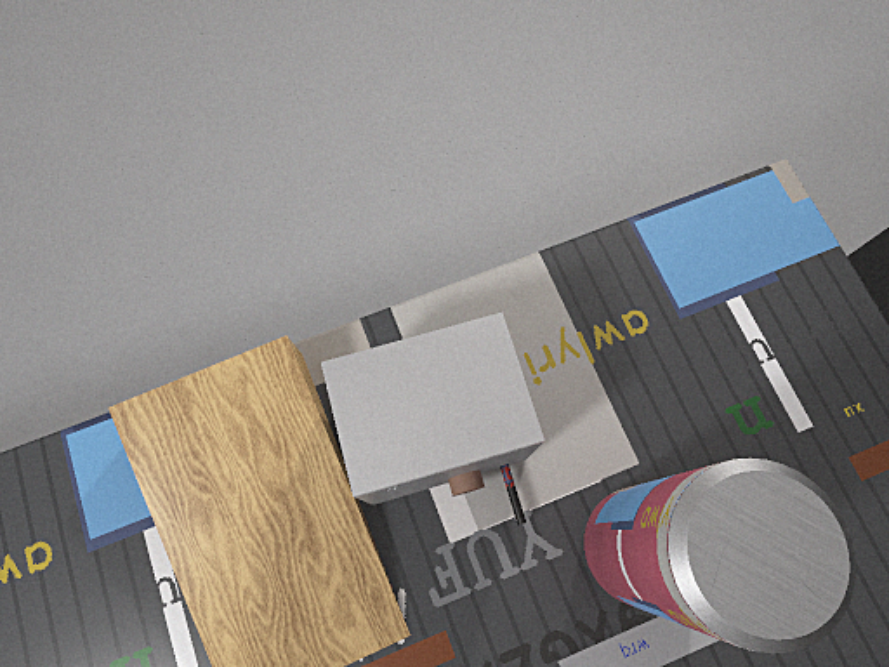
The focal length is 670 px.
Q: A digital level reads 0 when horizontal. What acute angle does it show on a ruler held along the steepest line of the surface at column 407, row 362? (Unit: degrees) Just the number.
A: 0
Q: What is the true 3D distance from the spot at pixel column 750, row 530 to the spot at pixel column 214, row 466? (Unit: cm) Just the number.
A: 22.2
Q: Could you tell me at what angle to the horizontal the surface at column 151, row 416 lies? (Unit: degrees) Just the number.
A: 14
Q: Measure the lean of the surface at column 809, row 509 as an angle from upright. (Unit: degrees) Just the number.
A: 90
